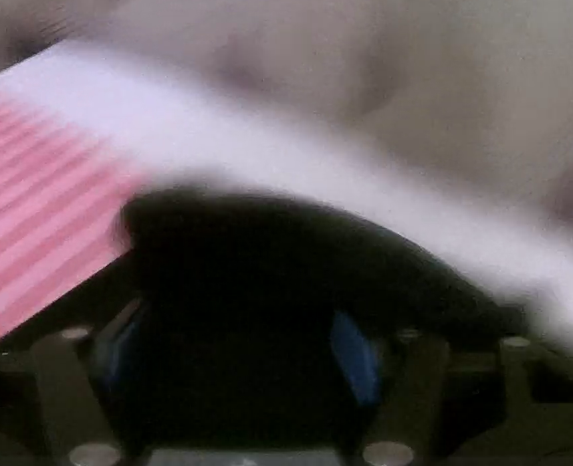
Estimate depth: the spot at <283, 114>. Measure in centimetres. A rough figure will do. 30
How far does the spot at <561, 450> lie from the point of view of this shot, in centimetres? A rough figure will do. 6
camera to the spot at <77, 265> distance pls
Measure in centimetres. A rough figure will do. 23
